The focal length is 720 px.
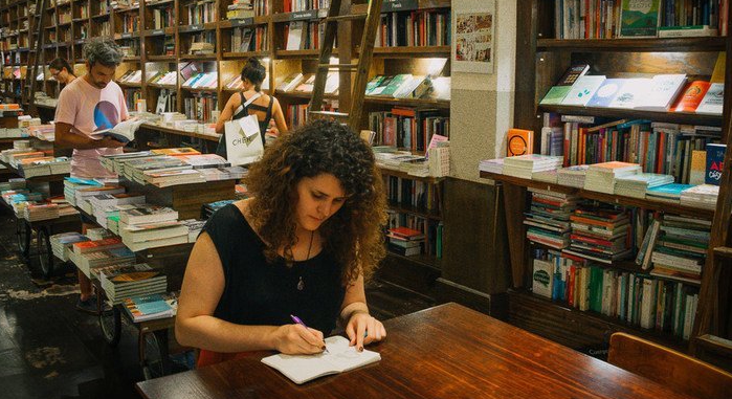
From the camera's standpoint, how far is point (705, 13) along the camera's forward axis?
3308 mm

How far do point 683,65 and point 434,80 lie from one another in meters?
1.65

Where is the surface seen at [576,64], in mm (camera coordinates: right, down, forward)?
(1198, -769, 4072)

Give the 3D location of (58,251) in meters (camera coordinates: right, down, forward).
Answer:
(-1.84, 0.31, 4.27)

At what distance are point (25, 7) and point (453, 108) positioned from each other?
12350 millimetres

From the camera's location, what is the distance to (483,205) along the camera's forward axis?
414cm

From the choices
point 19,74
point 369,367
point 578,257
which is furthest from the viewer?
point 19,74

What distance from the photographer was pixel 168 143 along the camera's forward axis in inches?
327

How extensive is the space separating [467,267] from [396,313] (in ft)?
1.72

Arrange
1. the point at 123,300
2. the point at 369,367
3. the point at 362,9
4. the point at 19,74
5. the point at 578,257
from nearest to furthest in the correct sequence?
1. the point at 369,367
2. the point at 123,300
3. the point at 578,257
4. the point at 362,9
5. the point at 19,74

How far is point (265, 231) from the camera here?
192 cm

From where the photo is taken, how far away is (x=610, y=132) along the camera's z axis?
3749mm

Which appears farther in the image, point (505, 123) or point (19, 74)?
point (19, 74)

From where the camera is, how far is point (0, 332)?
4.13 m

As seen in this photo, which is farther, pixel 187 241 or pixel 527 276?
pixel 527 276

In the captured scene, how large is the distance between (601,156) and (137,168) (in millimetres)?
2373

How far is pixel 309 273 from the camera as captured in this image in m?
2.01

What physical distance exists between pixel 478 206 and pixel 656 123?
1076mm

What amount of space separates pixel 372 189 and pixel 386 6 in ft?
10.3

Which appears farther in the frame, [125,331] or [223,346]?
[125,331]

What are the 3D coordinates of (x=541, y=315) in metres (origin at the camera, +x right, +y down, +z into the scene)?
(0.98, 0.65, 4.01)

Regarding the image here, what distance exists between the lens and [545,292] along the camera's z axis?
4.09 meters

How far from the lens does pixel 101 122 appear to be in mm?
4361
